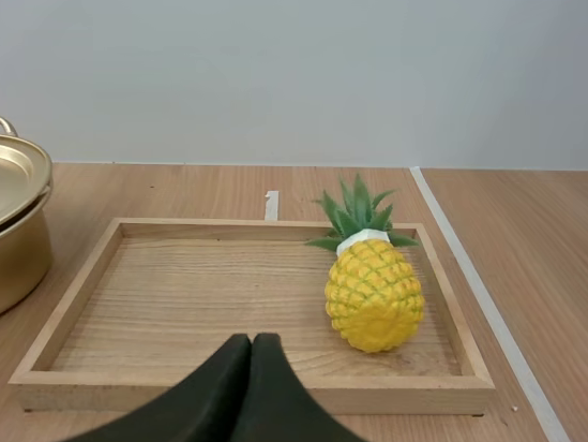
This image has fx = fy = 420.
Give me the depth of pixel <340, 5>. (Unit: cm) 39.8
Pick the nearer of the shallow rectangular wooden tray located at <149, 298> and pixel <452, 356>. pixel <452, 356>
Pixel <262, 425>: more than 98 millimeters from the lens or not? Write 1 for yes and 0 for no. 0
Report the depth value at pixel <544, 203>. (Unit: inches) 16.9
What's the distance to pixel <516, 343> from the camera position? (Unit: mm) 272
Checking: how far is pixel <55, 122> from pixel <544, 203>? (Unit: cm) 53.4
